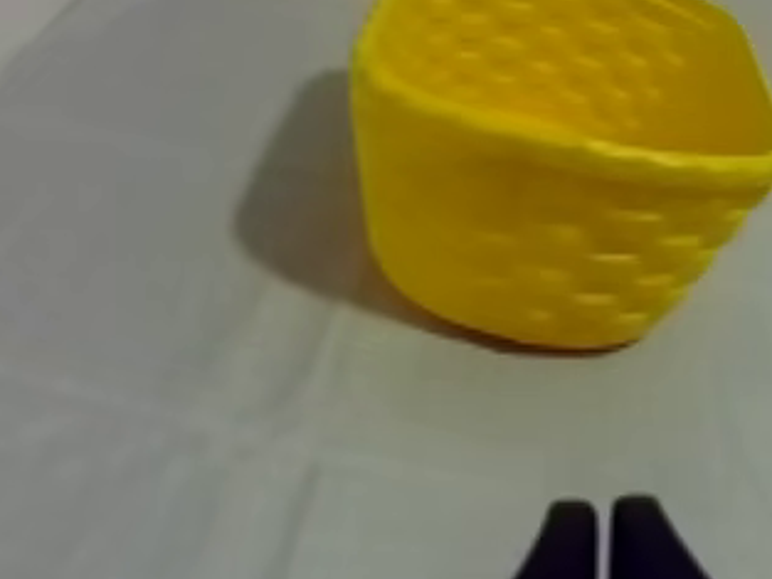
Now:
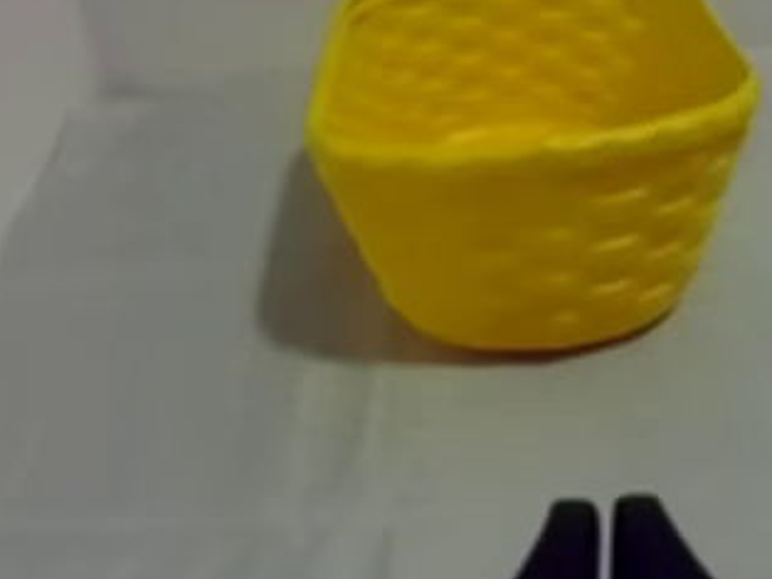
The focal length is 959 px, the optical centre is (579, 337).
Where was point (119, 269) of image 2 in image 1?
[109, 134]
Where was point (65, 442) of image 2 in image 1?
[11, 285]
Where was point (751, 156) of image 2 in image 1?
[745, 219]
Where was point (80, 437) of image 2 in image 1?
[27, 284]
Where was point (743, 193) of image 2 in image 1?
[730, 251]
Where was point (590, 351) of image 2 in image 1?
[551, 354]
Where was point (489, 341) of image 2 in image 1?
[459, 315]
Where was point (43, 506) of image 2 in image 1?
out of view
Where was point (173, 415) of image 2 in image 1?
[127, 291]
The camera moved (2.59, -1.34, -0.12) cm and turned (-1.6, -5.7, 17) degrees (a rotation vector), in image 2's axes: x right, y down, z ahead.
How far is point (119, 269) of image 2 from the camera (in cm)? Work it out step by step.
Same point in image 1: (109, 134)
Lens distortion: too large to triangulate
Depth by eye: about 50.0 cm
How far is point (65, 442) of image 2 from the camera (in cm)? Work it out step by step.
Same point in image 1: (11, 285)
Lens distortion: too large to triangulate
Depth by eye: about 39.8 cm
